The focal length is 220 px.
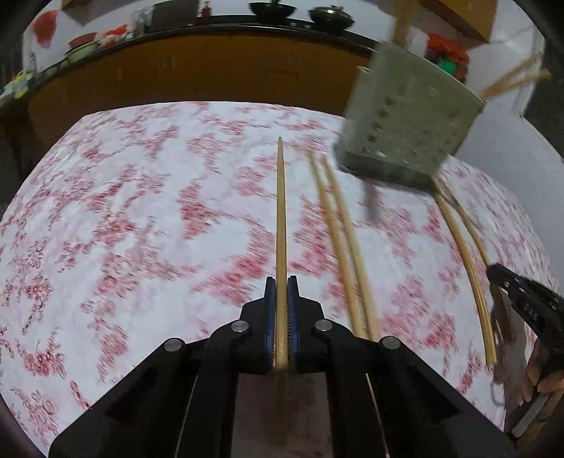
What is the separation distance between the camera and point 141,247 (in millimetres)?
132

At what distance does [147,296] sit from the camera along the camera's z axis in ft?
0.371

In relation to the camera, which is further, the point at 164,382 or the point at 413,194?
the point at 413,194

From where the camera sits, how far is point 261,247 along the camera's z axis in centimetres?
15.0

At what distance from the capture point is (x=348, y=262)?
15.3cm

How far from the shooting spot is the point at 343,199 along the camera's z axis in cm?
19.4

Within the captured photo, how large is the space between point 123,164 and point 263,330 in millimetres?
221

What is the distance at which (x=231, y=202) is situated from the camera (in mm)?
170

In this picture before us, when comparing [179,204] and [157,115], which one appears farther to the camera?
[157,115]

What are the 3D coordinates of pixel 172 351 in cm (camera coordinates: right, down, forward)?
(-3.6, 4.1, 5.7)

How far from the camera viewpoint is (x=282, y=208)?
0.568 feet

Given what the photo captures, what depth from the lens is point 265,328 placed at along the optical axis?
0.242 feet

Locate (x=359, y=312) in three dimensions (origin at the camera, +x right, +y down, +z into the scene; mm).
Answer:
(51, 55, 129)

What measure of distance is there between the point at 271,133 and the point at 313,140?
0.172 ft

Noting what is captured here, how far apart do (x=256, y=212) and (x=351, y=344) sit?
0.407 ft

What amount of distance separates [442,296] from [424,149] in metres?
0.153

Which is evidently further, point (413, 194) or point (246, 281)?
point (413, 194)
